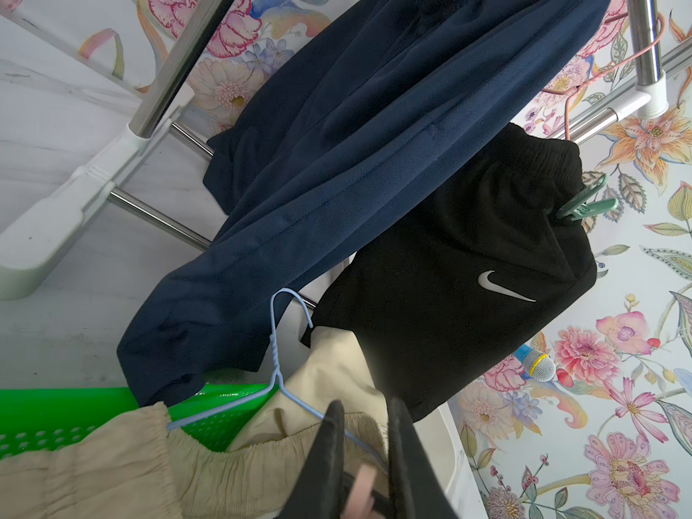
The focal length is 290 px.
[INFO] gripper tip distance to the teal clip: 328 mm
